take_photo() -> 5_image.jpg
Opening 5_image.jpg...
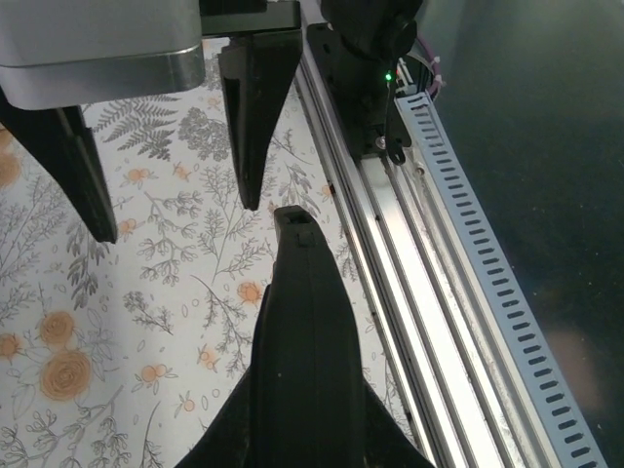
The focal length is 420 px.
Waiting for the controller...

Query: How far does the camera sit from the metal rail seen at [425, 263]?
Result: 42 cm
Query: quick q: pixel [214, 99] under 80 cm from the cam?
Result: yes
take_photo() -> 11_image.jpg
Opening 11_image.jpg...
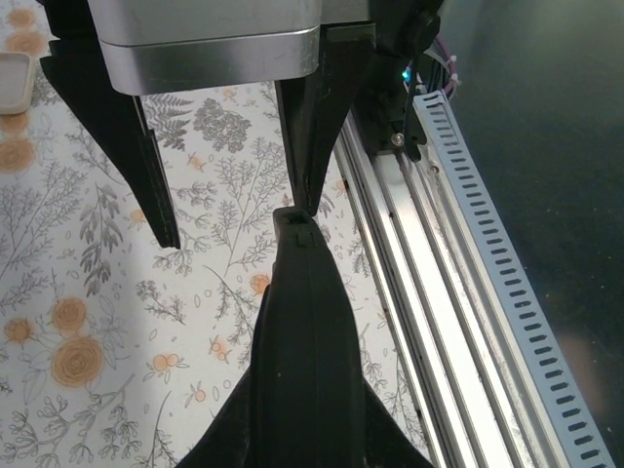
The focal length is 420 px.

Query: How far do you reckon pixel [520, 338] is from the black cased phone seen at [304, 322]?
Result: 38 cm
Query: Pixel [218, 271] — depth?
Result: 38 cm
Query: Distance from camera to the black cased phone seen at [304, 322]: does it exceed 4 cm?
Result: yes
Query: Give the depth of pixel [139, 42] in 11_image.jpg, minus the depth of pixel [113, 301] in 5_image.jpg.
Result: -29 cm
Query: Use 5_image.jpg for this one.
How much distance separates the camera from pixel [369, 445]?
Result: 7 cm
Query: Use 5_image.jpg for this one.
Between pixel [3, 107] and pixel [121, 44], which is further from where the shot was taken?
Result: pixel [3, 107]
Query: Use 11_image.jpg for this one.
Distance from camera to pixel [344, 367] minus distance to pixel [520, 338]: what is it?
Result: -32 cm
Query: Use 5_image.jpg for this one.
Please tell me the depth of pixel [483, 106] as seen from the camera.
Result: 52 cm
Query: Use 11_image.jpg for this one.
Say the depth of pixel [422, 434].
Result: 6 cm
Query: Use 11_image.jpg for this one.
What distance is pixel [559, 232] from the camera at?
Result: 45 cm
